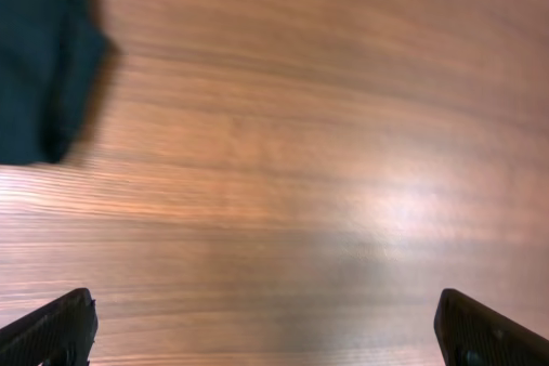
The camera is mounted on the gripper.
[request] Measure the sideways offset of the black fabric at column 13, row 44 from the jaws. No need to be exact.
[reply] left 18 cm
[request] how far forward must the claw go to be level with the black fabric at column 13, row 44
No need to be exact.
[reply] approx. 19 cm
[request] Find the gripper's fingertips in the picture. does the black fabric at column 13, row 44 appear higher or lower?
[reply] higher
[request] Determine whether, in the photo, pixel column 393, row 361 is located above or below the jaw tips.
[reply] below
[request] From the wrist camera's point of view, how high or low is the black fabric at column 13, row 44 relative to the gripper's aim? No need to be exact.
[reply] up 5 cm
